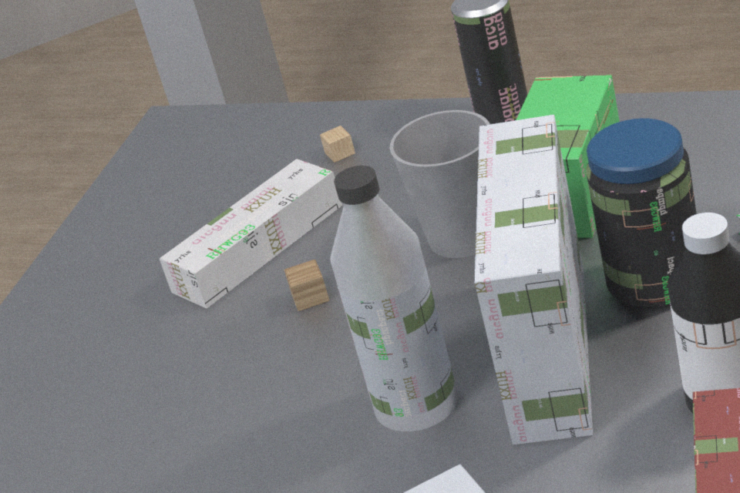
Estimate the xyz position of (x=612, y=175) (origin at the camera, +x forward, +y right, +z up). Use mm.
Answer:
(1265, 181, 53)

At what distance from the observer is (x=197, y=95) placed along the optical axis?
263.8cm

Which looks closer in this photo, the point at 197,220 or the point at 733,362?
the point at 733,362

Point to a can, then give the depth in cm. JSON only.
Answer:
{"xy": [490, 58], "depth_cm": 153.8}

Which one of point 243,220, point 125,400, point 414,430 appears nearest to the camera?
point 414,430

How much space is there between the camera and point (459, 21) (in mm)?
1529

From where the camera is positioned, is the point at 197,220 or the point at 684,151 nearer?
the point at 684,151

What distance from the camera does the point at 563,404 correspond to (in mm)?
1211

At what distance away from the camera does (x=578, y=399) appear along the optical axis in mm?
1207

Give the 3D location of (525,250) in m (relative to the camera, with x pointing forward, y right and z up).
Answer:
(1.169, 0.107, -0.003)

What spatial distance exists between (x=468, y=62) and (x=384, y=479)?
469 millimetres

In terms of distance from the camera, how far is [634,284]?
131.5 cm

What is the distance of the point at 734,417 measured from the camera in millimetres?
1063

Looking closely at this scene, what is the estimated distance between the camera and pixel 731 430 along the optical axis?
3.461 feet

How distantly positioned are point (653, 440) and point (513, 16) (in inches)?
100.13

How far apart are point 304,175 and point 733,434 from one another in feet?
1.940

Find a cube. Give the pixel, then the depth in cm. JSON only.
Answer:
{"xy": [338, 143], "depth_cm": 161.0}

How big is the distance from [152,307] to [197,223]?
126 mm

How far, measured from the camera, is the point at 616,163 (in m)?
1.264
